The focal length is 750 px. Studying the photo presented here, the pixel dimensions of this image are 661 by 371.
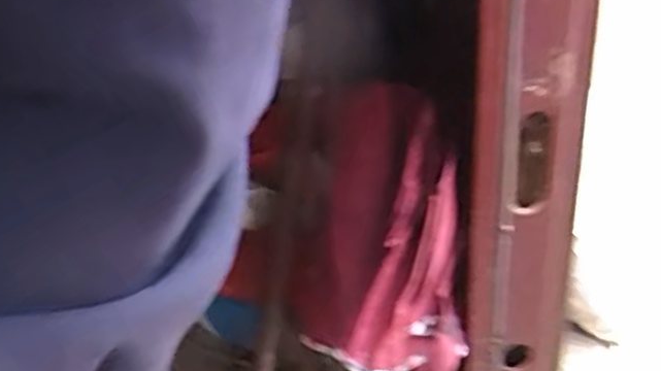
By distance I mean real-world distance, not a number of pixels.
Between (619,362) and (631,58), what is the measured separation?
430 millimetres

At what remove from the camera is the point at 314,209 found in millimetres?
635

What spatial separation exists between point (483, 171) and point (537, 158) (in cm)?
5.0

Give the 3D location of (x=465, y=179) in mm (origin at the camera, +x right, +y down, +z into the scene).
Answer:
(92, -3, 507)

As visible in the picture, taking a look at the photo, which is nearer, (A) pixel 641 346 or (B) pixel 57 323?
(B) pixel 57 323

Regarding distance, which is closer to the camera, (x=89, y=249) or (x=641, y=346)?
(x=89, y=249)

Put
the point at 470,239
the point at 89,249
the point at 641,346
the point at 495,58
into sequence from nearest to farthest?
the point at 89,249, the point at 495,58, the point at 470,239, the point at 641,346

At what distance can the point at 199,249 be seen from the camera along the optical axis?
29.7 cm

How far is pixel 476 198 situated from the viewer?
19.80 inches

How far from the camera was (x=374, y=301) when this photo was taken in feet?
1.65

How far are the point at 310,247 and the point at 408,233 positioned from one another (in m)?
0.15

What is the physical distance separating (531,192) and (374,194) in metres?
0.11

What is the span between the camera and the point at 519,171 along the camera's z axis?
51.8 centimetres

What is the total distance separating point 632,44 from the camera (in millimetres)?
633

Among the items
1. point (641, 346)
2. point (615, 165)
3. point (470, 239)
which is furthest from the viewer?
point (641, 346)

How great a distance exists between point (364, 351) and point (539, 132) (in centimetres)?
19.2

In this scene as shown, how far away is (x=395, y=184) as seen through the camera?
52.5 centimetres

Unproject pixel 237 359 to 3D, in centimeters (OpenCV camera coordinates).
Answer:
(-9.7, 18.4, 78.9)

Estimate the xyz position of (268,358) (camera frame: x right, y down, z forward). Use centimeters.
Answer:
(-5.1, 14.5, 62.5)

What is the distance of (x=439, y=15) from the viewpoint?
0.53m

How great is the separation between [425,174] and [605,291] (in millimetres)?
447

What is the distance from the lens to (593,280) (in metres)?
0.85
